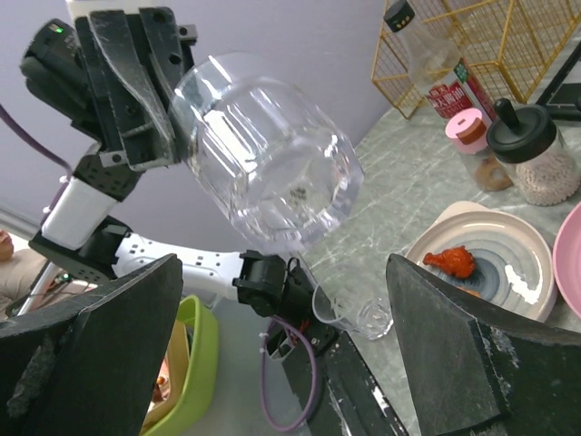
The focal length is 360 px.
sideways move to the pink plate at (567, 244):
right: 282 millimeters
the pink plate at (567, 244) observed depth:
362 millimeters
